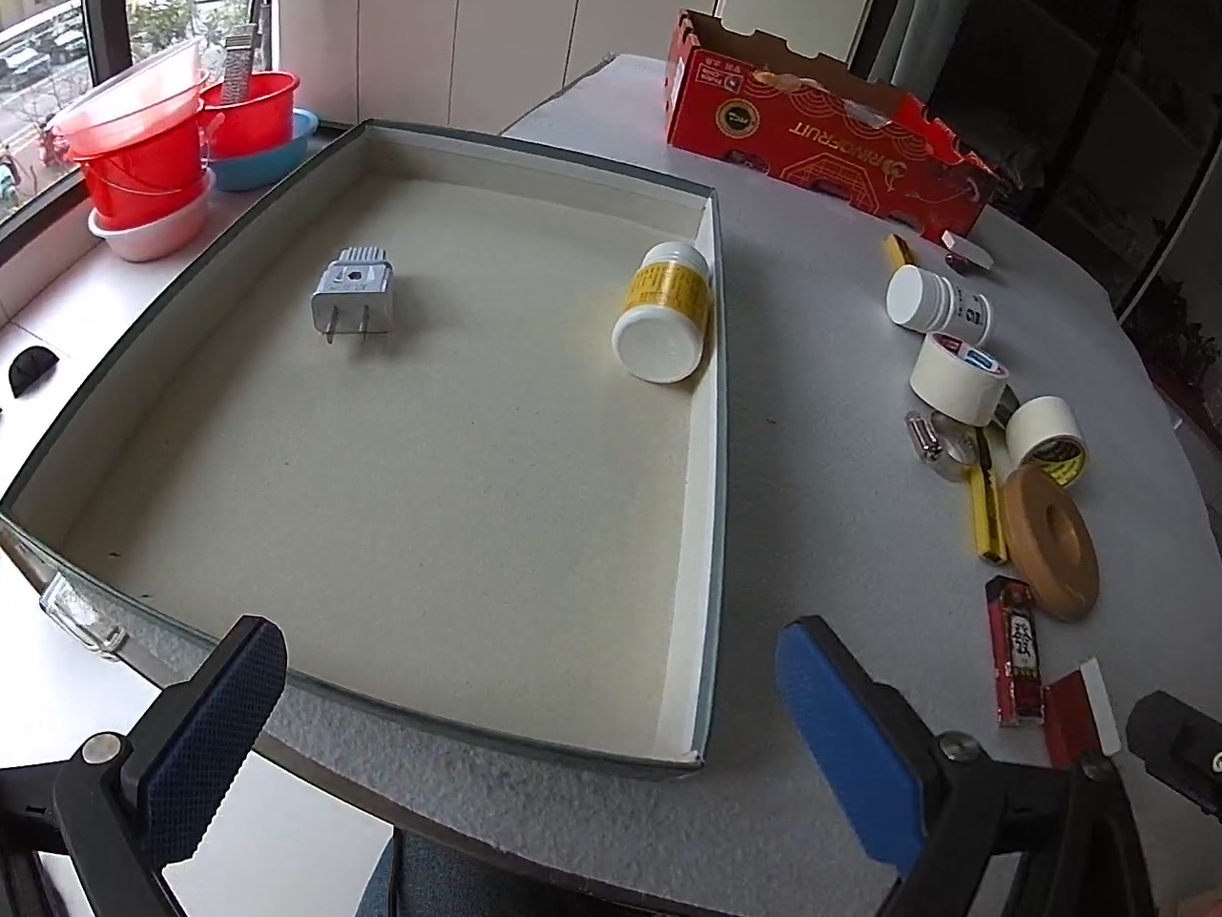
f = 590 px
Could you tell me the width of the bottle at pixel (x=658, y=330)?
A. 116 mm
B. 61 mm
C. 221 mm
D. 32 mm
D.
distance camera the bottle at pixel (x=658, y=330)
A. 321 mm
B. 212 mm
B.
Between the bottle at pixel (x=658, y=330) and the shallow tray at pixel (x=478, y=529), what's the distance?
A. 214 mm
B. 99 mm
B.
